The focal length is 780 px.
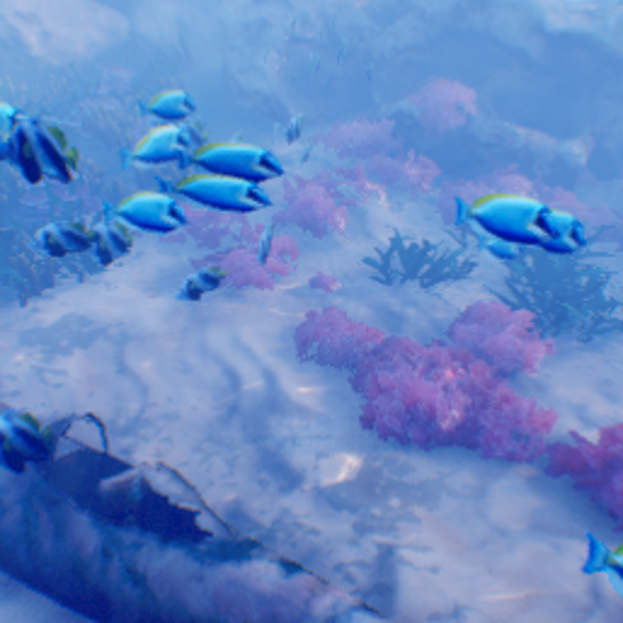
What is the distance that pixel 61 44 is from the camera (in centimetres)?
1816

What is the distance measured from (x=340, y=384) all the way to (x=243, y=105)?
30.2 ft

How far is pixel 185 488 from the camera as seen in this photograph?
6.41 meters

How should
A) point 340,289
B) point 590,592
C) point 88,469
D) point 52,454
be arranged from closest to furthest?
point 590,592
point 52,454
point 88,469
point 340,289

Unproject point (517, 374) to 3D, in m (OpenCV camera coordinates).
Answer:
(2.75, 0.81, 10.23)

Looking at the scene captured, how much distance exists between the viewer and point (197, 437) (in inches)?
354

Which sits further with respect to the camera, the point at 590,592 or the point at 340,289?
the point at 340,289

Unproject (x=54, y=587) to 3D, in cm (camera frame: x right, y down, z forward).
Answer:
(-213, 229, 669)

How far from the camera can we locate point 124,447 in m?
8.84

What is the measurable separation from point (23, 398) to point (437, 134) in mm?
9483

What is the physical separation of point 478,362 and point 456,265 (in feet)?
13.2

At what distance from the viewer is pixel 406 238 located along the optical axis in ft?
41.1

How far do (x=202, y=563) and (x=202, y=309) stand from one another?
599 centimetres

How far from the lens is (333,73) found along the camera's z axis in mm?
17378

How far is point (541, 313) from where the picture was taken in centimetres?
1191

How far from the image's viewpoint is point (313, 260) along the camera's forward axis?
12918 millimetres

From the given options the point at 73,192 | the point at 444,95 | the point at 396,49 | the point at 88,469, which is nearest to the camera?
the point at 88,469

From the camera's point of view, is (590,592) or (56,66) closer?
(590,592)

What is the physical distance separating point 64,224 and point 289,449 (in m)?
3.50

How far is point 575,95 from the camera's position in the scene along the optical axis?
1609 centimetres

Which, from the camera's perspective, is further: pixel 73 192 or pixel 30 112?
pixel 30 112

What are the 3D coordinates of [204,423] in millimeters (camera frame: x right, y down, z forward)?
(-1235, 1289, 9253)

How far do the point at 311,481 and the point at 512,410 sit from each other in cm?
265
